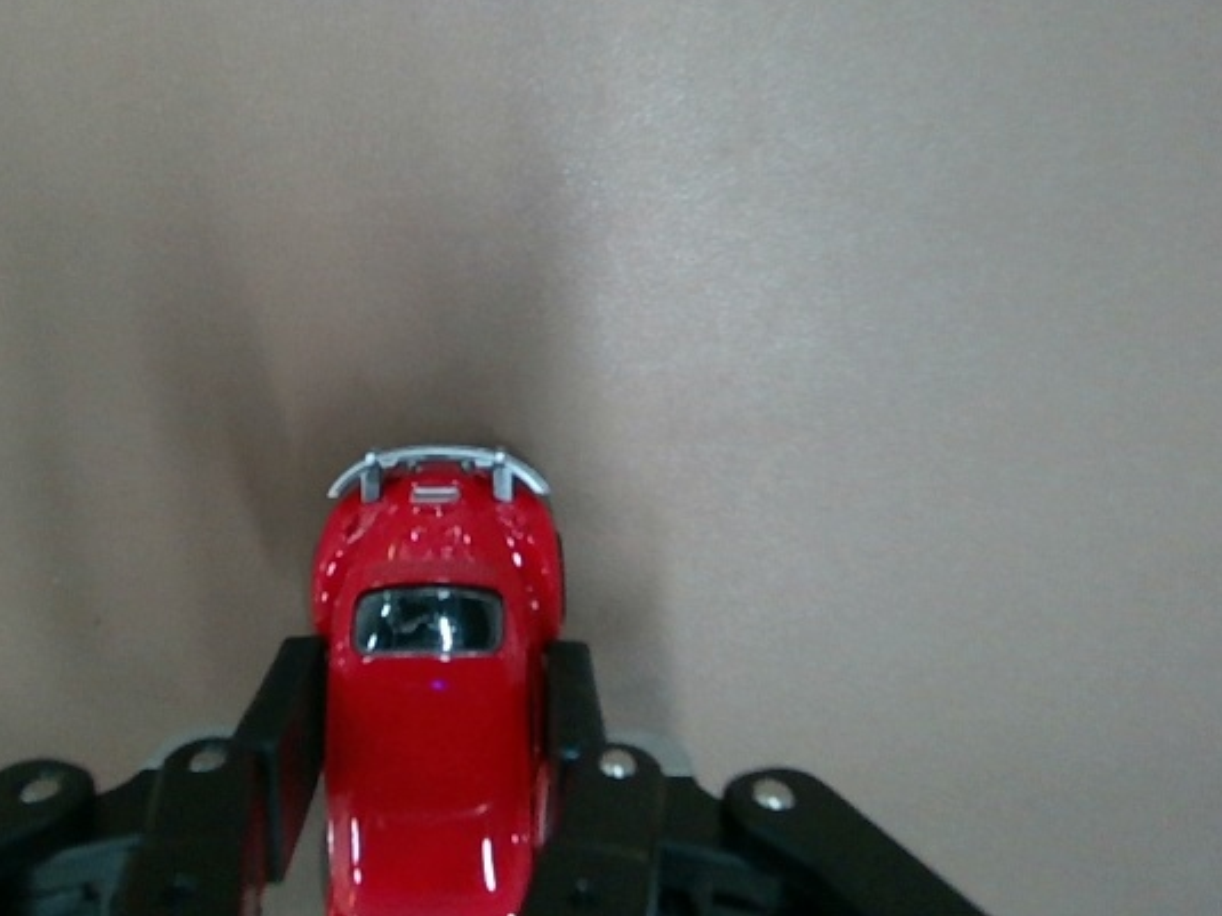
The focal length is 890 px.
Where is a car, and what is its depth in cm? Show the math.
Position in the image: (439, 563)
Endpoints: (327, 681), (542, 681)
Span in the image = 542 − 327 = 215 px
Real span ≈ 3.4 cm
Distance from the camera = focal length × real span / span in the image = 890 × 3.4 / 215 = 14.1 cm
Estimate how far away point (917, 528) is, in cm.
17.6
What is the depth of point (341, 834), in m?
0.136
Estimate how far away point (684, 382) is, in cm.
17.2
